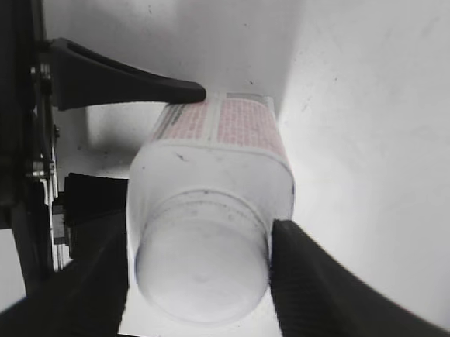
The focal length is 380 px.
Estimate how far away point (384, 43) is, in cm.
18.7
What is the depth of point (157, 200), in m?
0.119
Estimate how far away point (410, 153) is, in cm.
21.0
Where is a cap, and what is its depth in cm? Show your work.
Position in the image: (202, 269)
Edges: (136, 263), (268, 263)
Size in the image = 268 − 136 = 132 px
Real size ≈ 3.7 cm
Depth = focal length × real size / size in the image = 380 × 3.7 / 132 = 10.7 cm
